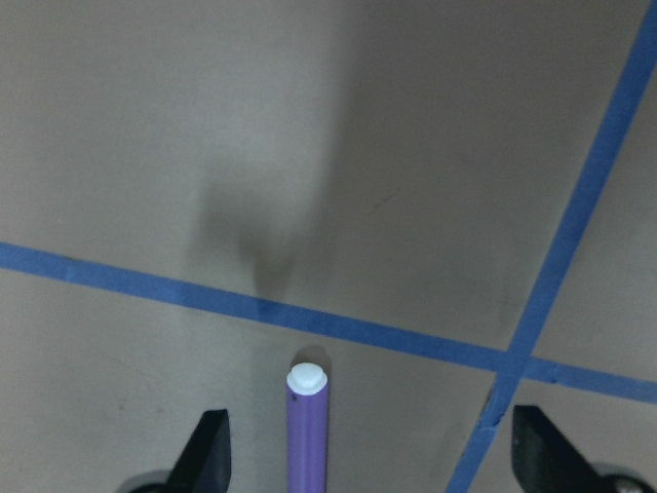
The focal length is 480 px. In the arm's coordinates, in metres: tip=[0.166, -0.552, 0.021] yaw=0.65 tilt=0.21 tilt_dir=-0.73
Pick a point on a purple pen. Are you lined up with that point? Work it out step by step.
Purple pen: at (306, 379)
Spot straight below the gripper: (359, 369)
Gap right in the picture ≈ -0.021 m
Gap up in the picture ≈ 0.002 m
Picture right, in the arm's axes = (cos(yaw), sin(yaw)) = (cos(0.65), sin(0.65)) = (0.796, 0.605)
Picture up, in the arm's axes = (-sin(yaw), cos(yaw)) = (-0.605, 0.796)
Move = gap right · picture right + gap up · picture up = -0.021 · (0.796, 0.605) + 0.002 · (-0.605, 0.796) = (-0.018, -0.011) m
New position = tip + move = (0.166, -0.552) + (-0.018, -0.011) = (0.148, -0.563) m
Length of the move = √((-0.018)² + (-0.011)²) = 0.021 m
Lined up (within 0.02 m)? 0.021 ≥ 0.02, so no
